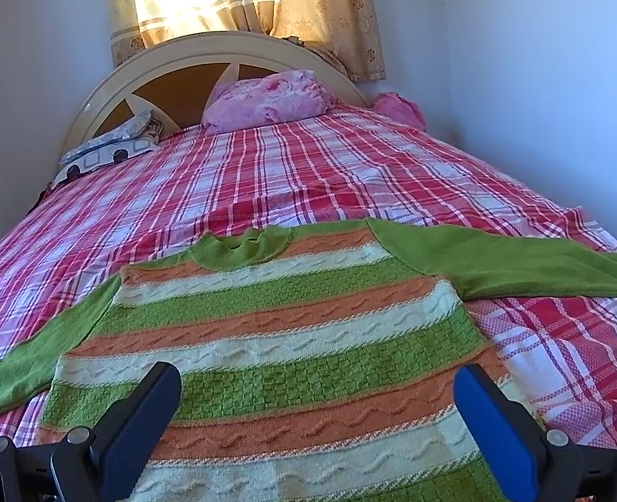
- Under 59 cm from the camera, the surface at column 441, row 348?
- yes
- Quick one: depth of the curved headboard @ column 184, row 56?
- Maybe 145.7 cm.
- Using depth, how far is the pink pillow @ column 270, row 102 from the curved headboard @ column 184, row 56?
- I'd say 67.2 cm.
- the patterned pillow @ column 109, row 153 further from lens than the surface at column 302, row 54
- no
- camera to the pink pillow @ column 270, row 102 distance pls
- That's 129.2 cm.
- What's the camera depth reading for the surface at column 425, row 319?
- Approximately 27.0 cm.
